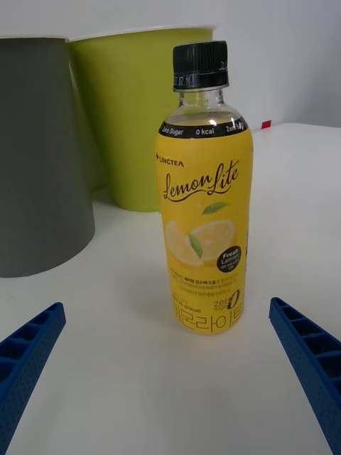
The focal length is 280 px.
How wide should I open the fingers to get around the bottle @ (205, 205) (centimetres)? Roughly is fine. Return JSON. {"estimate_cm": 6}
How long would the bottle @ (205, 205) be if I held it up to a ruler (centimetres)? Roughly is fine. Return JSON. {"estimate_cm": 20}
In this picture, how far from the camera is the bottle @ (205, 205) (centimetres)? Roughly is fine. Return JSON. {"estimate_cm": 17}
